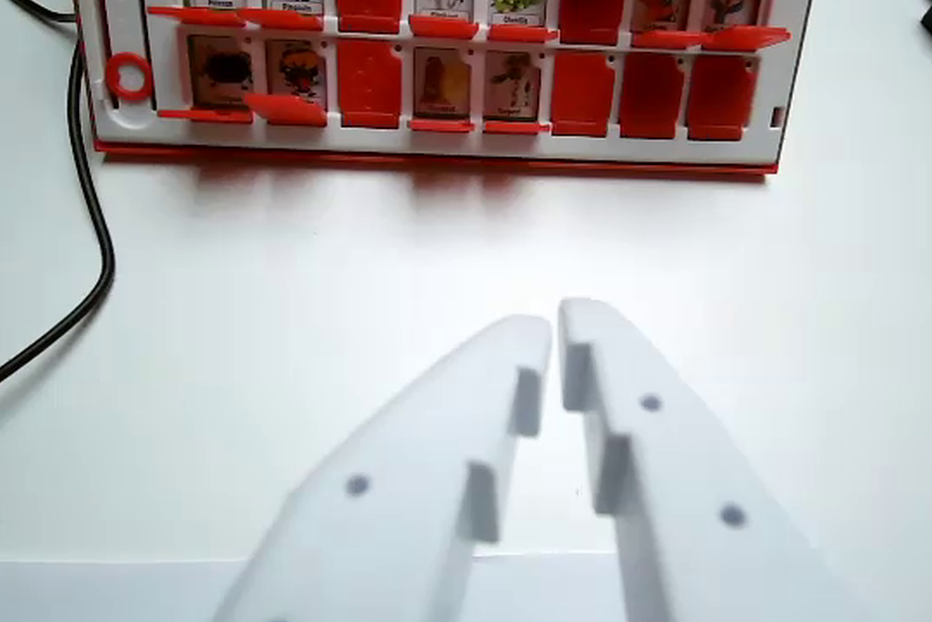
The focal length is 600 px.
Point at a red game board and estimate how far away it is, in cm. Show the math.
Position in the image: (434, 147)
Edges: (76, 18), (808, 18)
Size in the image = 808 - 76 = 732 px
Actual size ~ 30.6 cm
Distance from the camera = focal length * actual size / size in the image = 600 * 30.6 / 732 = 25.1 cm
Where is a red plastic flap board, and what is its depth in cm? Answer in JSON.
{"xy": [445, 14], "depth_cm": 25.8}
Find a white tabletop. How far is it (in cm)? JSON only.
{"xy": [279, 305], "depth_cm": 24.1}
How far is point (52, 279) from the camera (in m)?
0.24
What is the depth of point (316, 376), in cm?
22.8
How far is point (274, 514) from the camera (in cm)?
20.3
